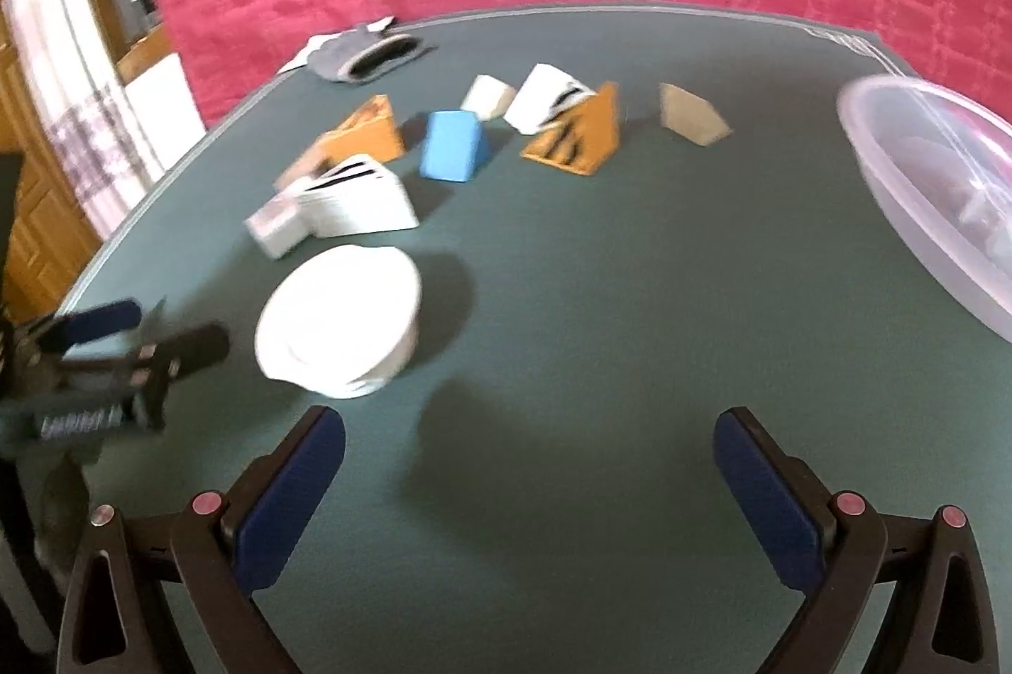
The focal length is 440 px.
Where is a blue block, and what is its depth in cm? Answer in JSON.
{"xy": [456, 147], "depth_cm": 22.0}
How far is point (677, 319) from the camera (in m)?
0.15
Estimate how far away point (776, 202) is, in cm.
17.8
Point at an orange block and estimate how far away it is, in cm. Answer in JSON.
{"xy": [583, 137], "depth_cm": 19.3}
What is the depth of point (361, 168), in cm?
19.3
